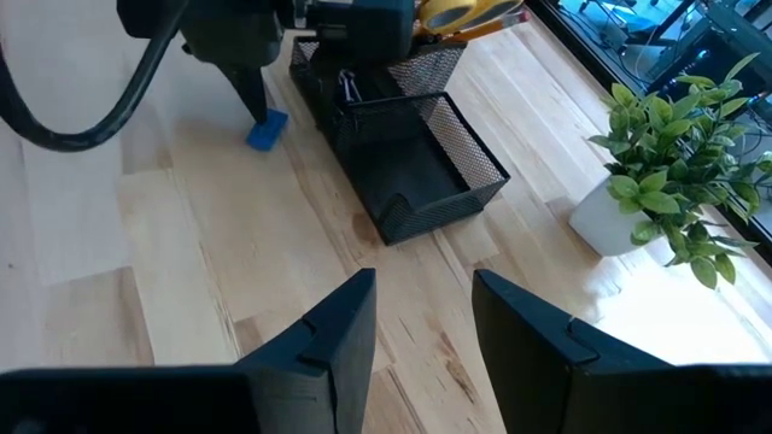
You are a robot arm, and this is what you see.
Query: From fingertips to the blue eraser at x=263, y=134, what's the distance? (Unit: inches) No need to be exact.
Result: 10 in
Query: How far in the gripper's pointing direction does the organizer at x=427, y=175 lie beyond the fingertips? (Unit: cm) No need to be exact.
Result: 26 cm
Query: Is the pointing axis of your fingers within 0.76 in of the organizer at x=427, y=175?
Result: no
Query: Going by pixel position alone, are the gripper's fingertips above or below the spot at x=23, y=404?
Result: above
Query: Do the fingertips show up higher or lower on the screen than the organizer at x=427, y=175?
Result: lower
